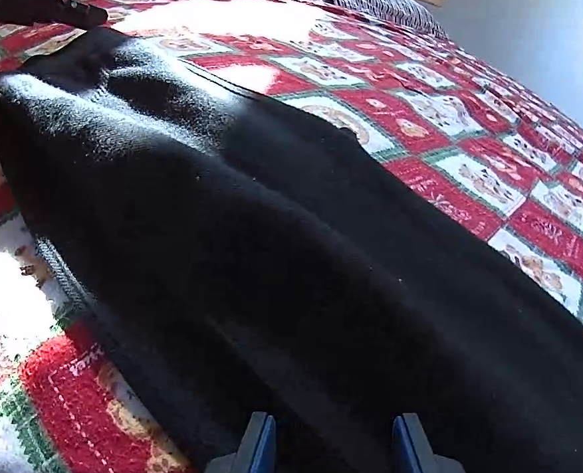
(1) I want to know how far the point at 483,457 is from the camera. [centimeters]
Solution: About 10.3 centimeters.
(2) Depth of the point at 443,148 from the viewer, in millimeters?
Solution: Its depth is about 344 millimeters.
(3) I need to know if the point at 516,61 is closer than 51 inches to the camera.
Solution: no
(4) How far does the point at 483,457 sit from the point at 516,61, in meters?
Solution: roughly 2.439 meters
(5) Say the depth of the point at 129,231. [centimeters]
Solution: The point at 129,231 sits about 15.2 centimeters away.
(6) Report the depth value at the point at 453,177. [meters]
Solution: The camera is 0.297 meters from the point at 453,177.
